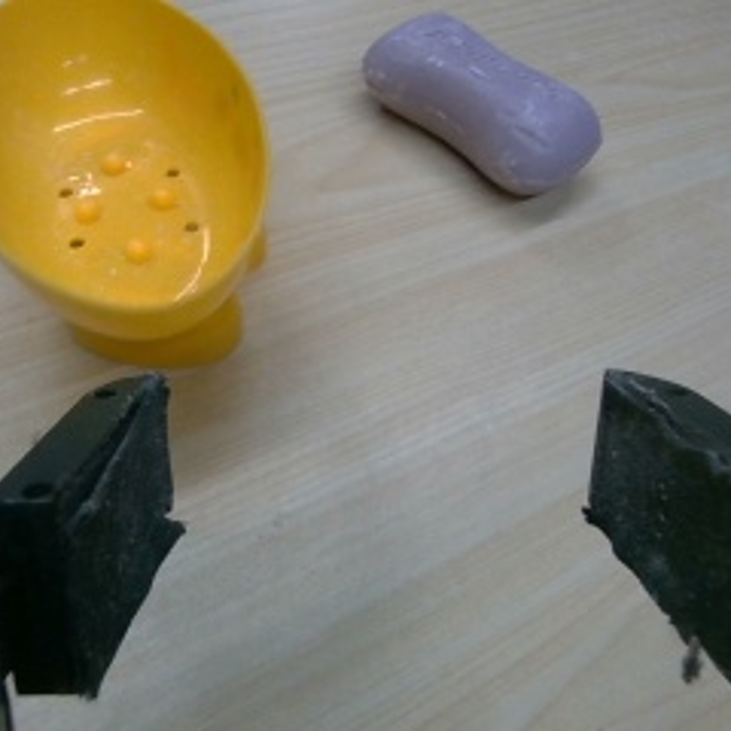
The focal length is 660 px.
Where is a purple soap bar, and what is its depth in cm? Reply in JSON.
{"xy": [491, 105], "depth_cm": 23.2}
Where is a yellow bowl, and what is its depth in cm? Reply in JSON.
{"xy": [105, 123], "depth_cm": 20.1}
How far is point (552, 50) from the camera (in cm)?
31.2
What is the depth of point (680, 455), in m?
0.079
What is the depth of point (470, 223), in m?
0.237
